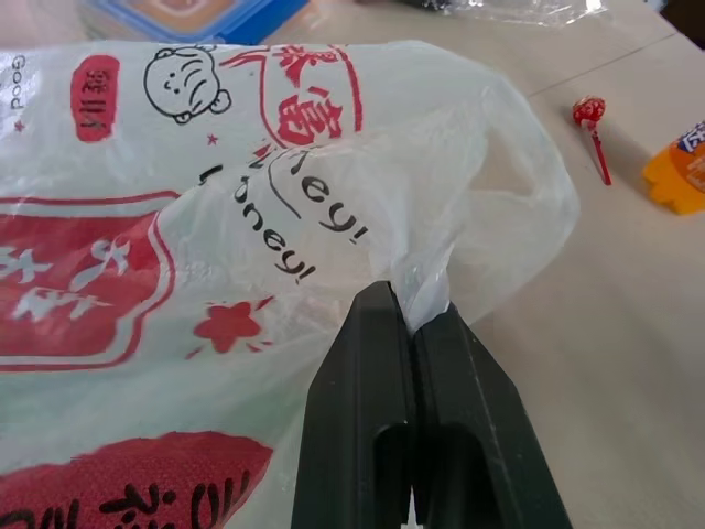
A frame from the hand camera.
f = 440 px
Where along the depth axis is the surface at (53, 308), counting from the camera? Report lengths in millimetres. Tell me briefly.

The camera is 136mm from the surface at (53, 308).

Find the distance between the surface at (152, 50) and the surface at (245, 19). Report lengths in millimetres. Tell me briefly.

They're about 110mm apart.

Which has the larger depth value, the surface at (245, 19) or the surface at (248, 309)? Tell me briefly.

The surface at (245, 19) is further.

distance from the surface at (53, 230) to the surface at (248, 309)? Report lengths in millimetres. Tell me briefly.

75mm

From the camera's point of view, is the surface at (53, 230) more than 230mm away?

no

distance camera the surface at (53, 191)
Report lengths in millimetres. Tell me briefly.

Roughly 141mm from the viewpoint.

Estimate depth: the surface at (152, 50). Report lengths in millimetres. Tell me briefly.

Roughly 150mm.

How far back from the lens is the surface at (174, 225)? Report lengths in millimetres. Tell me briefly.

I'd estimate 134mm.

